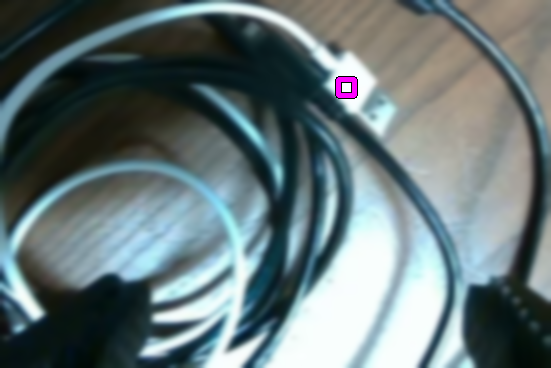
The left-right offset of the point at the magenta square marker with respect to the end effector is 0.011 m right.
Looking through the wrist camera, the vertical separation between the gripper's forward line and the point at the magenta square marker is 0.012 m up.
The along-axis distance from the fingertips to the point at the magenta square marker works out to 0.075 m.
